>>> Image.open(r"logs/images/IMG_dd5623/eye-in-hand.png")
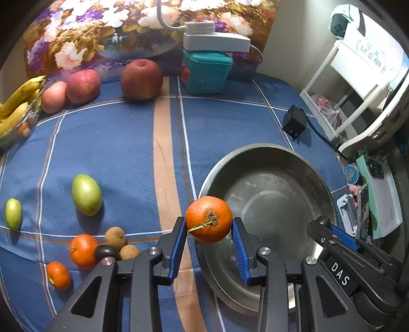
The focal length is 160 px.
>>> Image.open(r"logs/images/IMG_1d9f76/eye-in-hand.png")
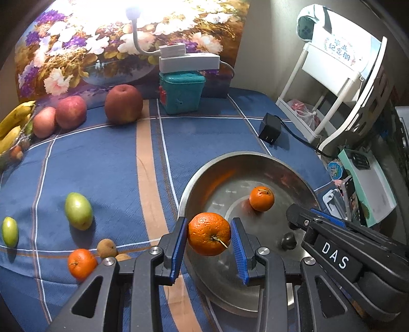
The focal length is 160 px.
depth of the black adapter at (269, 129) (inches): 11
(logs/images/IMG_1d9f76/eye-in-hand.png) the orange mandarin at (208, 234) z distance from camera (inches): 4
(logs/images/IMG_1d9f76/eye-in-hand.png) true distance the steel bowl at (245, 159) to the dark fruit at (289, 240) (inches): 5
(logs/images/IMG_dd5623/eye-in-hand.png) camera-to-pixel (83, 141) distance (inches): 7
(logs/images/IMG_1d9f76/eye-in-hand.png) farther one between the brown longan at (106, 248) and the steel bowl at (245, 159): steel bowl
